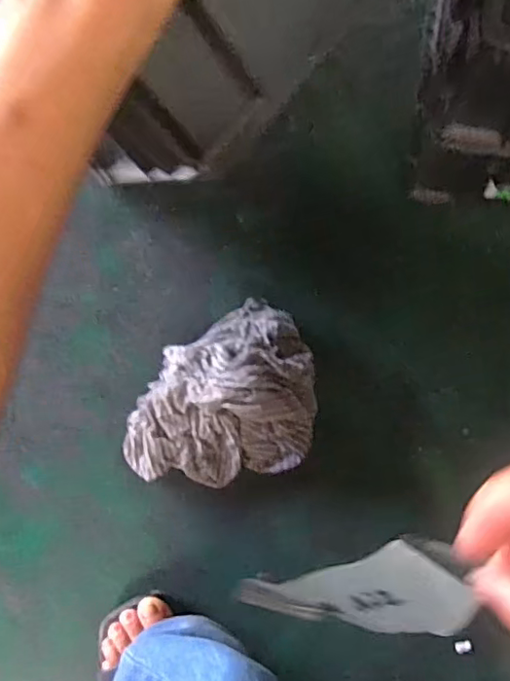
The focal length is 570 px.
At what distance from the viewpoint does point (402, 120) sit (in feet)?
1.81

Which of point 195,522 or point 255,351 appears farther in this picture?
point 195,522

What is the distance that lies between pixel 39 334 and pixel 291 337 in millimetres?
237

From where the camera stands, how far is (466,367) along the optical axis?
556 mm

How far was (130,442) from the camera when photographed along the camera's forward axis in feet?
1.70

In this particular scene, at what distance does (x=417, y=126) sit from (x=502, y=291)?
0.17 metres

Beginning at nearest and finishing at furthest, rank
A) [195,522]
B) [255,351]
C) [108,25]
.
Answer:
[108,25] < [255,351] < [195,522]

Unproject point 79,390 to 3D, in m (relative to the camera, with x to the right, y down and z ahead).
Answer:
(-0.168, 0.050, 0.551)

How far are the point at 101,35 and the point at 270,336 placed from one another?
307mm

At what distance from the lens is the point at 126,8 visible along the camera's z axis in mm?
223

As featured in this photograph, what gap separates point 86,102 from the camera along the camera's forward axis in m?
0.22

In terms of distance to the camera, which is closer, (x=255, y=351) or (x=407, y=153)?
(x=255, y=351)

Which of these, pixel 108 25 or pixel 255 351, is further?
pixel 255 351

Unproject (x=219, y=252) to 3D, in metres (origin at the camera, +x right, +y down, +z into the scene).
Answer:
(-0.034, -0.081, 0.574)

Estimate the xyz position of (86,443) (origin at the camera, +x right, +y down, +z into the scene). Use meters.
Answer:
(-0.162, 0.100, 0.546)

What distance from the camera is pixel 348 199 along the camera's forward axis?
56.6 cm

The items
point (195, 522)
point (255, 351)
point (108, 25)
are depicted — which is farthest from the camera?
point (195, 522)

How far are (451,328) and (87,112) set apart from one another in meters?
0.43

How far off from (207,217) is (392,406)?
25.3cm

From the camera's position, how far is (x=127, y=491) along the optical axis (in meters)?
0.54

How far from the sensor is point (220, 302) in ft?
1.85

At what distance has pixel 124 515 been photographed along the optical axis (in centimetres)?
53.7

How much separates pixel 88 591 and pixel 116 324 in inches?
10.35
